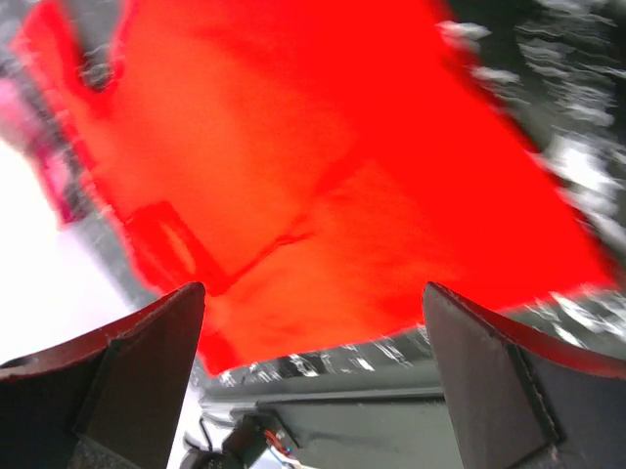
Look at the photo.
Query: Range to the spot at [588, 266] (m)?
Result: Around 0.194 meters
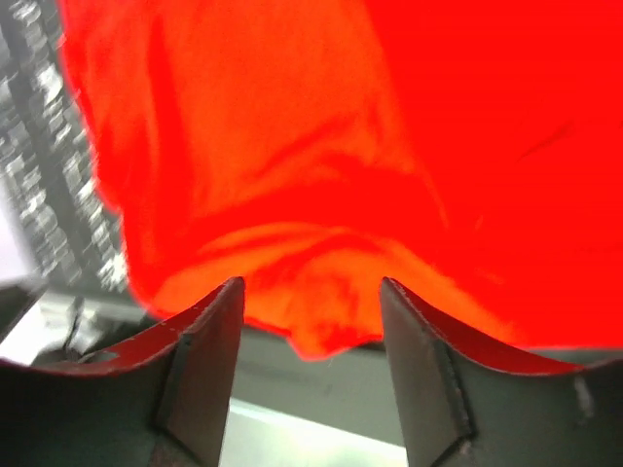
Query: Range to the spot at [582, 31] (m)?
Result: Around 0.230 meters
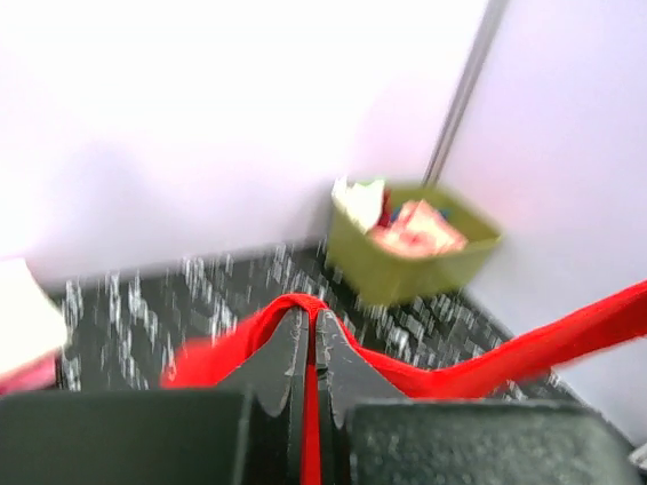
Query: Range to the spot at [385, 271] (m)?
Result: Around 0.921 meters
